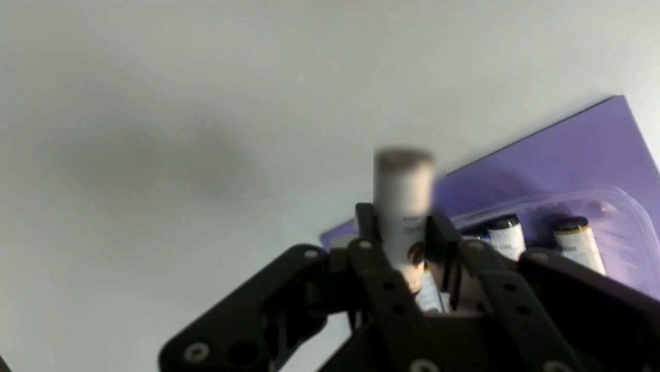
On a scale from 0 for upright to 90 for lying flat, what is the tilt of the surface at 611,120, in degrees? About 90 degrees
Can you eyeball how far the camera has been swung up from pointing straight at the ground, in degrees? About 13 degrees
